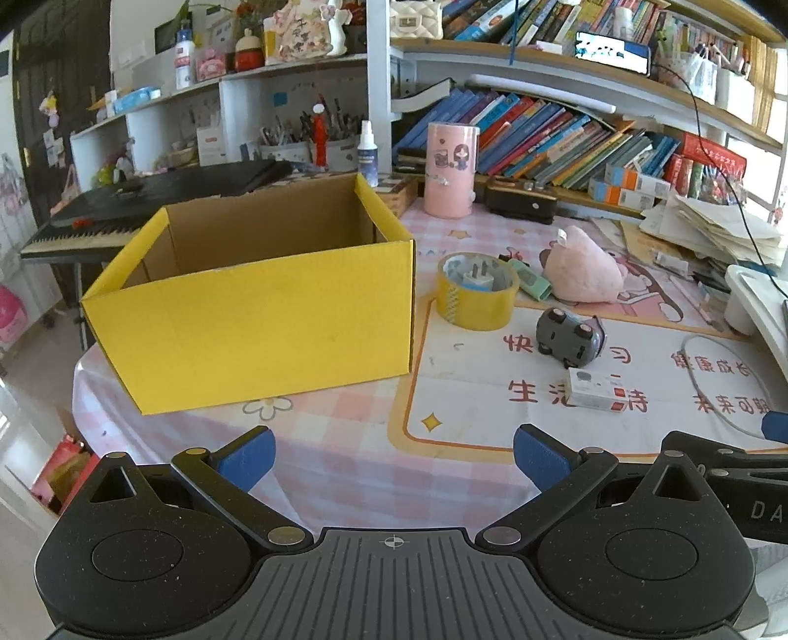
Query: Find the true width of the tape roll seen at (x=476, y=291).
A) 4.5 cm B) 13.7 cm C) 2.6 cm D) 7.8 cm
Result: D
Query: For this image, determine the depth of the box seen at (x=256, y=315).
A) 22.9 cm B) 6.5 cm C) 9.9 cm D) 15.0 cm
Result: A
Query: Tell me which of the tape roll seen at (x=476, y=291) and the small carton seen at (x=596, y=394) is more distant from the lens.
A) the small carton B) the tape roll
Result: B
